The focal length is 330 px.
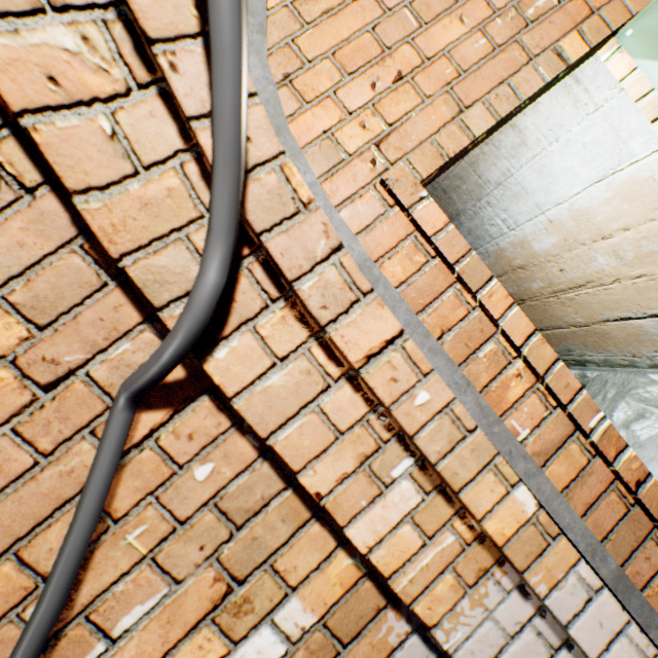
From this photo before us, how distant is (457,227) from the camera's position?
3.12 metres

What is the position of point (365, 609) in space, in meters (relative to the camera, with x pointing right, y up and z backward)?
(0.08, -0.65, -0.76)

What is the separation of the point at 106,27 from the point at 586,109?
220 cm

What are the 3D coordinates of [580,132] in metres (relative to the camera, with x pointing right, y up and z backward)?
(1.38, 1.08, -1.81)

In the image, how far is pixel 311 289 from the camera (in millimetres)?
575

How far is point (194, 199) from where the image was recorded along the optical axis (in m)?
0.57

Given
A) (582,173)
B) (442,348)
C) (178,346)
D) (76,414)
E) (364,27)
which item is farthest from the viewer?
(582,173)

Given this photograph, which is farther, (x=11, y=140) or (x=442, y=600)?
(x=442, y=600)

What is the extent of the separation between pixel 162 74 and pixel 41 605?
919mm

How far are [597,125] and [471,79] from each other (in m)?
1.20

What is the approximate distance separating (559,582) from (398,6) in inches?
63.0

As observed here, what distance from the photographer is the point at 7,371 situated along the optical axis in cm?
60

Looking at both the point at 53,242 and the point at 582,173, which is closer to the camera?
the point at 53,242

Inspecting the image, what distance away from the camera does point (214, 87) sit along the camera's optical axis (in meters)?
0.39

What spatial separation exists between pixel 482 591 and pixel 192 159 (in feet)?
3.35

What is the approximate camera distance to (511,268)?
115 inches

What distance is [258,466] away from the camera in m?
0.72

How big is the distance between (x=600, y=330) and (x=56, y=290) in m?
3.29

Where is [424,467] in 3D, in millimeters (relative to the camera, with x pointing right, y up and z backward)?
(197, -287, -683)

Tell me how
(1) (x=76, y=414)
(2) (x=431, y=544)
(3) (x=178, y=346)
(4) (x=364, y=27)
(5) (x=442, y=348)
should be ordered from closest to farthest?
1. (3) (x=178, y=346)
2. (1) (x=76, y=414)
3. (2) (x=431, y=544)
4. (5) (x=442, y=348)
5. (4) (x=364, y=27)

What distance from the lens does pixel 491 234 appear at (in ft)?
9.29

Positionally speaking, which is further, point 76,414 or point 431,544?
point 431,544

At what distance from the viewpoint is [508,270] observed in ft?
9.71
